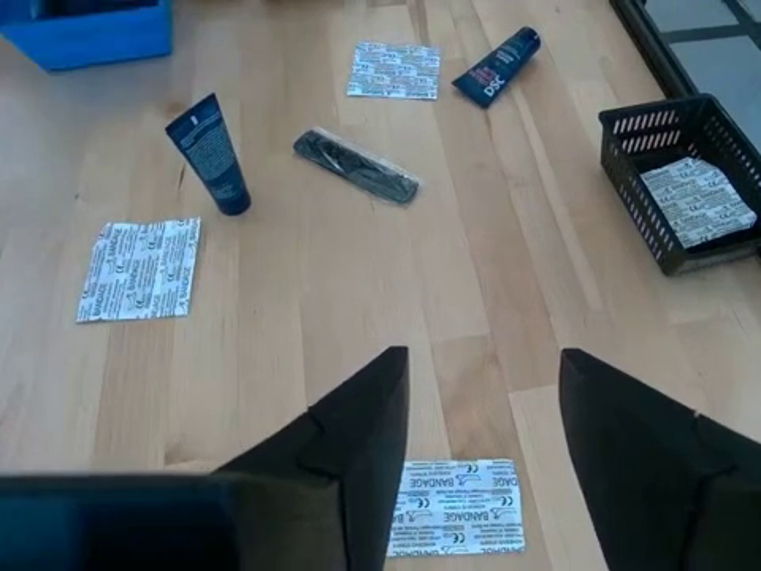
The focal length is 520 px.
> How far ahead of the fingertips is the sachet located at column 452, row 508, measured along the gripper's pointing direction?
16.1 centimeters.
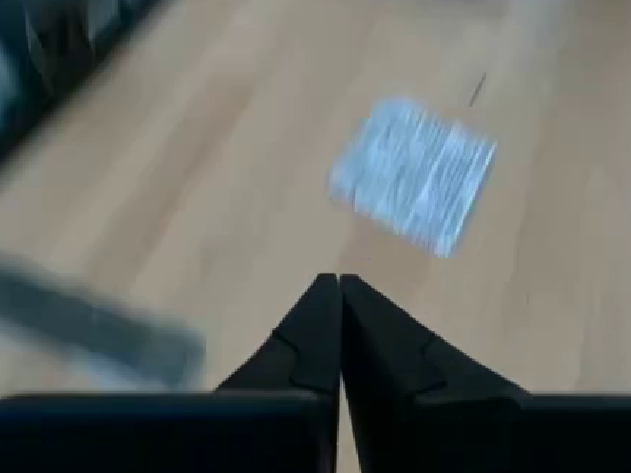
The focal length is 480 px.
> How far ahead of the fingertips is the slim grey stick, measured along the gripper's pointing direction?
10.4 centimeters.
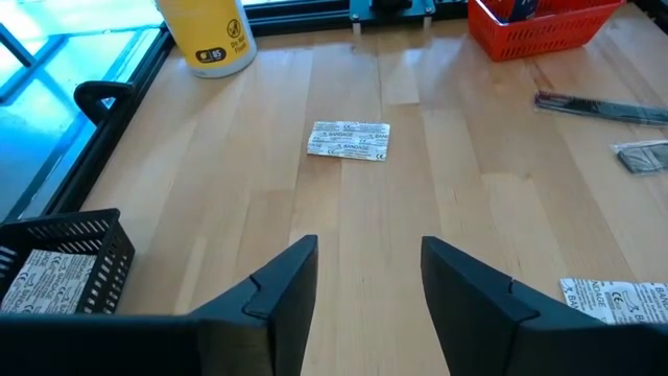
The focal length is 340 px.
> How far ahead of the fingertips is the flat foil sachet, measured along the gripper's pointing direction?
28.3 centimeters.
